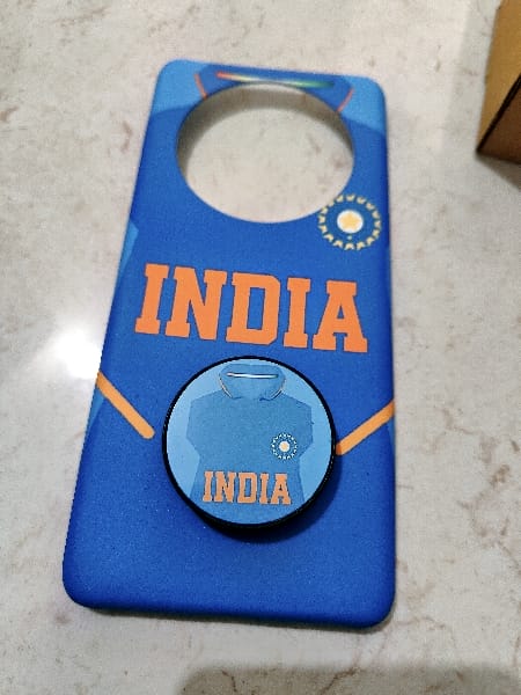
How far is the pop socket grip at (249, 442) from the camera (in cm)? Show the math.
Endpoints: (164, 442), (334, 442)
Actual size ~ 4.1 cm
Size in pixels = 334 - 164 = 170 px
Focal length ~ 480 px
Distance from the camera = focal length * actual size / size in pixels = 480 * 4.1 / 170 = 11.6 cm
